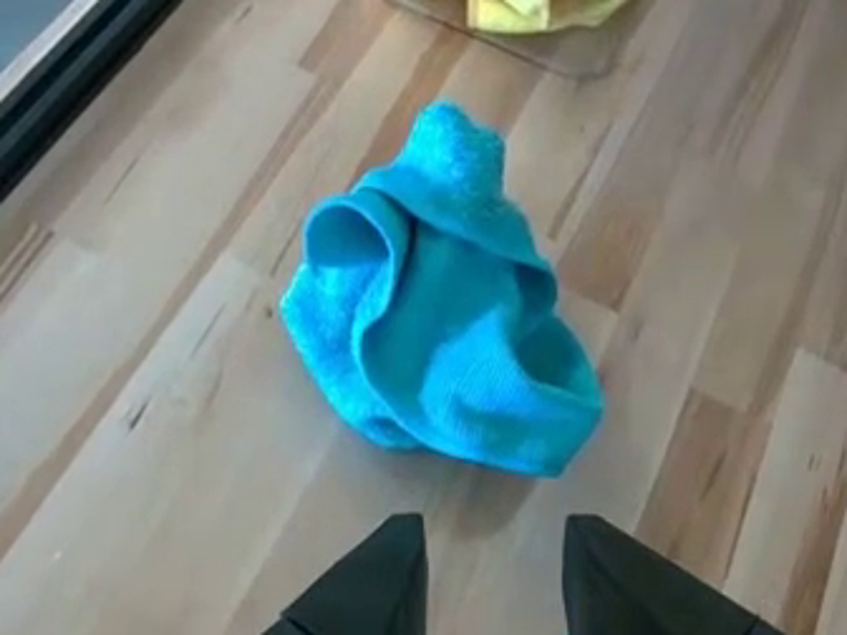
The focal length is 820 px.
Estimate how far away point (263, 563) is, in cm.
32.7
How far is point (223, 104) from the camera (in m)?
0.408
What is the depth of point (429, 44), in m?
0.446
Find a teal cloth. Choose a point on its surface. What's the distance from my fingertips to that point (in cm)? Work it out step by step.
Where the fingertips would meet: at (505, 558), depth: about 11.0 cm
Teal cloth: at (442, 356), depth: about 31.5 cm
Forward = object depth - fingertip depth = 31.5 - 11.0 = 20.5 cm
Right of the fingertips: about -0.5 cm
Down from the fingertips: about -4.2 cm
Total distance = sqrt(forward^2 + right^2 + down^2) = sqrt(20.5^2 + (-0.5)^2 + (-4.2)^2) = 20.9 cm
